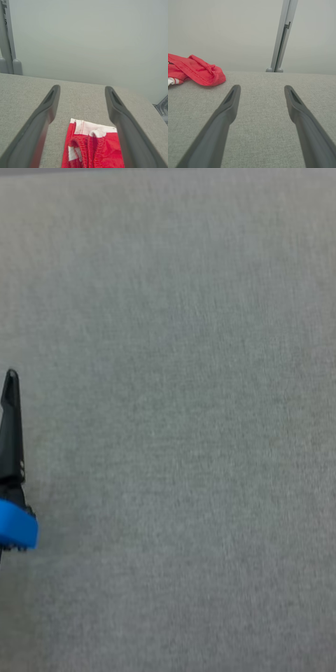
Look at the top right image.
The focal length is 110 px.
depth of the grey metal post at (280, 35)
57.6 cm
quick q: the point at (199, 117) farther from cam than the point at (282, 95)? Write 1 for yes and 0 for no.
0
Please compute the straight-line distance between the grey metal post at (280, 35) and the point at (282, 95).
42.4 cm
Farther one, the point at (177, 56) or the point at (308, 45)?
the point at (308, 45)
Give the depth of the point at (309, 103) relative to the camera.
25.1 cm
